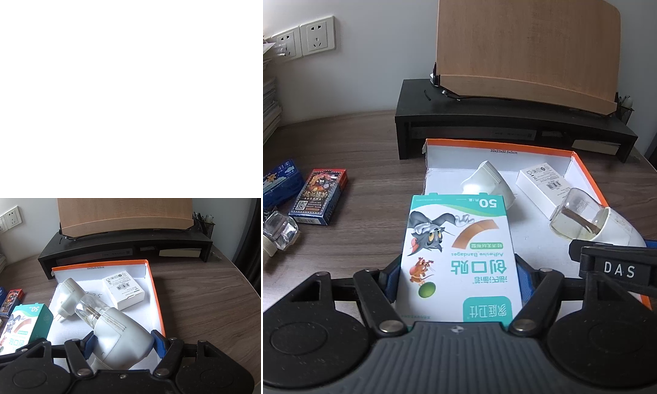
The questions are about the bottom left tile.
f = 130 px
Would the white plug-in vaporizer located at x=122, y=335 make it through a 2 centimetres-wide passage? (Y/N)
N
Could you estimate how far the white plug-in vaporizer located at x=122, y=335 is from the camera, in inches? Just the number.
4.3
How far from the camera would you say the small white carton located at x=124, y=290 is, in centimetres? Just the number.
25.5
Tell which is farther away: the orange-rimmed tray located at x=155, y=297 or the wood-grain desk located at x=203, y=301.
wood-grain desk
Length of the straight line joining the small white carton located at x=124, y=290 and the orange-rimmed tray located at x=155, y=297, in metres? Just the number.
0.067
